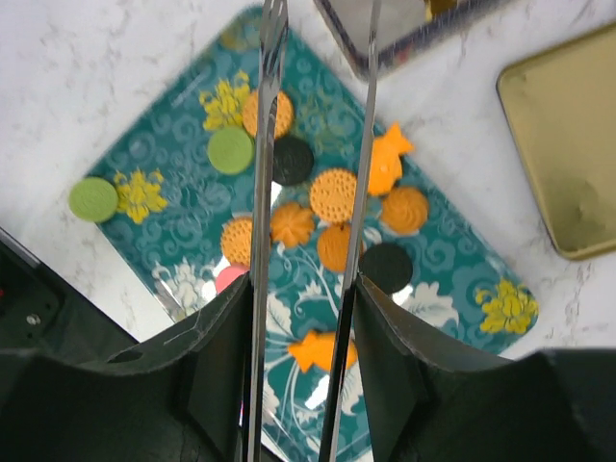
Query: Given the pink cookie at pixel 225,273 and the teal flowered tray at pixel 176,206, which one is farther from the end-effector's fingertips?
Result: The teal flowered tray.
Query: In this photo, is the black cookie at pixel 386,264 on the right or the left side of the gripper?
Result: Right.
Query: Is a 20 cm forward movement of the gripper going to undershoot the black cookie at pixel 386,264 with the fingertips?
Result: Nope.
